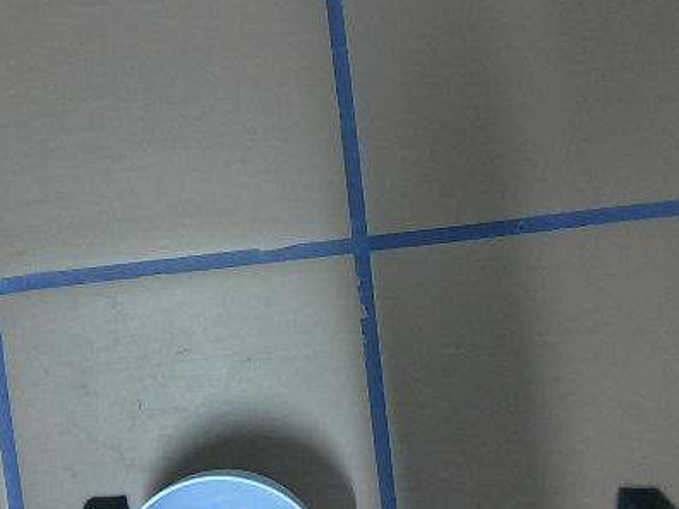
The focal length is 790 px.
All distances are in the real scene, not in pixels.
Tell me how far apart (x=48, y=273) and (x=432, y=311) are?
0.25m

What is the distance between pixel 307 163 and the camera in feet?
1.64

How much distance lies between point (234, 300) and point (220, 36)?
167mm

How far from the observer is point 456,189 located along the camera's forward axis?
50.4 cm

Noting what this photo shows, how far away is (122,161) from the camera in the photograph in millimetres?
498

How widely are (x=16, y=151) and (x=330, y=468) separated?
0.29 meters

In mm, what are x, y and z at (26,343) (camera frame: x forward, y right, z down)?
(507, -201, 57)

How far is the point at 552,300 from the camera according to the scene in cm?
51.1

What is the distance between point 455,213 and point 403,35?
0.12 metres

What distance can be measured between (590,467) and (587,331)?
87 millimetres

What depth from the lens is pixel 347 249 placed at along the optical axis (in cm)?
50.6

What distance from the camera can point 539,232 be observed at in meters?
0.51

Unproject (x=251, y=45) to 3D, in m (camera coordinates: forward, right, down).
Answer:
(0.494, -0.055, -0.132)

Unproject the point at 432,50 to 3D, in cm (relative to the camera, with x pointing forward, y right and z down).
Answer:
(49.7, 5.8, -12.8)

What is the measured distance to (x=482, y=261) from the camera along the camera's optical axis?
50.8 cm

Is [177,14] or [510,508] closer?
[177,14]

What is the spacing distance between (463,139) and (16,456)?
13.90 inches

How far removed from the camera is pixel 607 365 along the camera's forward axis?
51.6cm

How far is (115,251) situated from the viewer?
0.50 meters
